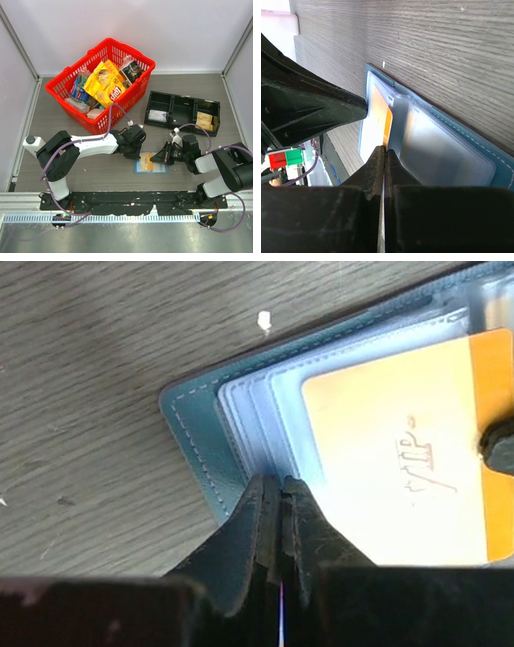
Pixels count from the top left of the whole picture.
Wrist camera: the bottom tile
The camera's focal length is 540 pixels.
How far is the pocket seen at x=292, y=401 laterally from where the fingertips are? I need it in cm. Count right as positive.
+0.4
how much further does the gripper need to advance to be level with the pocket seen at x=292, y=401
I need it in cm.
1.2
